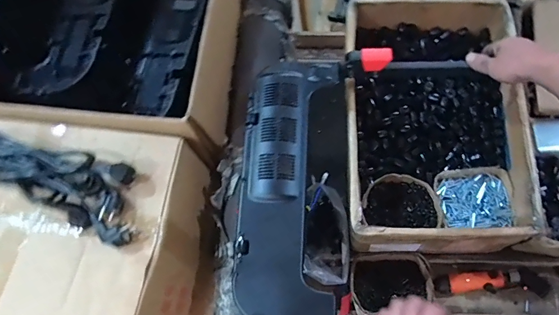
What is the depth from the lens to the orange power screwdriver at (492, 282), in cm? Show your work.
Edges: (434, 281), (549, 282)
Physical size parallel to the image plane ≈ 25.1 cm
Size in the image = √((549 - 434)² + (282 - 281)²) = 115 px
Focal length ≈ 380 px
Depth = focal length × physical size / size in the image = 380 × 25.1 / 115 = 82.9 cm
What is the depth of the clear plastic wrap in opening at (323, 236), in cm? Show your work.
Edges: (328, 174), (323, 286)
Physical size parallel to the image plane ≈ 23.2 cm
Size in the image = √((328 - 323)² + (286 - 174)²) = 112 px
Depth = focal length × physical size / size in the image = 380 × 23.2 / 112 = 78.7 cm
